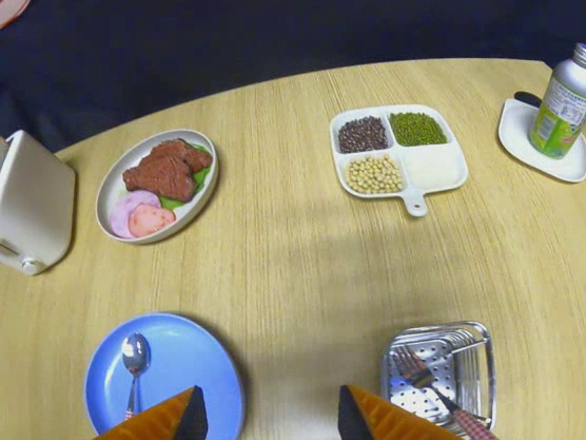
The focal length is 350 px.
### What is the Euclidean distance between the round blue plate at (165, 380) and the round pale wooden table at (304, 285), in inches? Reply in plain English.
The 3D distance between the round blue plate at (165, 380) and the round pale wooden table at (304, 285) comes to 7.6 inches.

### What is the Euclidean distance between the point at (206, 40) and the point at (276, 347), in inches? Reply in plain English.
The 3D distance between the point at (206, 40) and the point at (276, 347) comes to 22.5 inches.

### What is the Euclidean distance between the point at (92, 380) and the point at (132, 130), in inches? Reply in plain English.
The 3D distance between the point at (92, 380) and the point at (132, 130) comes to 20.4 inches.

